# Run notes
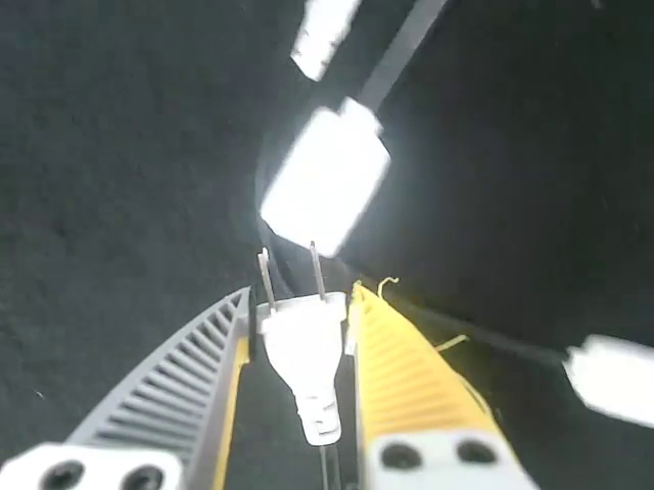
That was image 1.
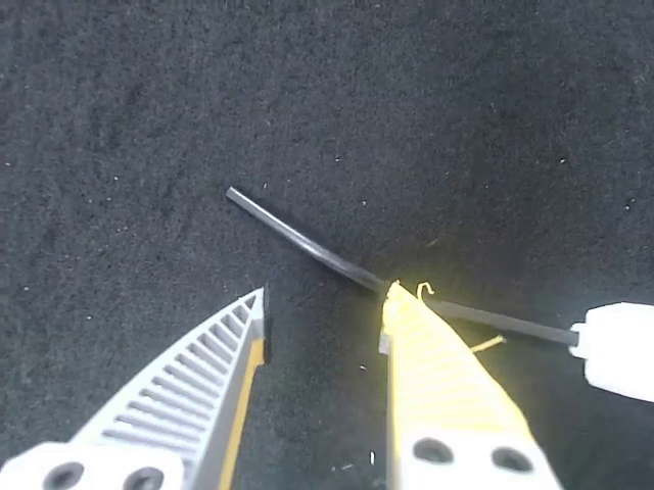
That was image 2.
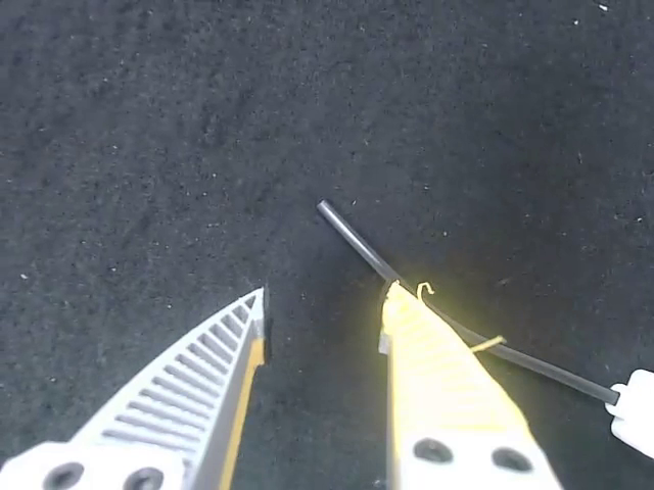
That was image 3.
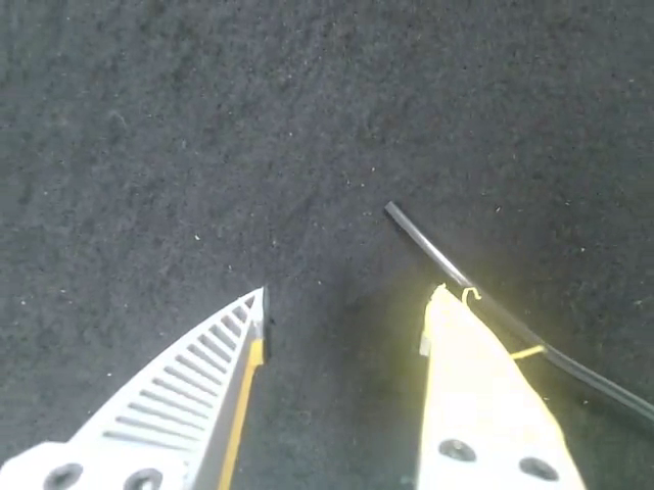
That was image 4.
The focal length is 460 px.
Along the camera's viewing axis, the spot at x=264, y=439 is 6.3 inches out.
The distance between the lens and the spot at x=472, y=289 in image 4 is 6.6 inches.
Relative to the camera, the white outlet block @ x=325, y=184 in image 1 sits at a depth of 6.6 inches.
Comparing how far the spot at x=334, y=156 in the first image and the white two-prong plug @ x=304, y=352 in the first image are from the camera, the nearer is the white two-prong plug @ x=304, y=352 in the first image.
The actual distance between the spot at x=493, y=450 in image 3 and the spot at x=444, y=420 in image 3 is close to 0.4 inches.
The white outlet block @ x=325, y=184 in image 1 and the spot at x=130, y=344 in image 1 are 4.8 inches apart.
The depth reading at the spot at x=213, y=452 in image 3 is 3.2 inches.
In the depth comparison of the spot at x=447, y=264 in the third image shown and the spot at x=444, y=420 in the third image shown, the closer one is the spot at x=444, y=420 in the third image shown.
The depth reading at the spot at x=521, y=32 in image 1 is 6.6 inches.
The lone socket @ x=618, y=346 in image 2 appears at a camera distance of 6.2 inches.
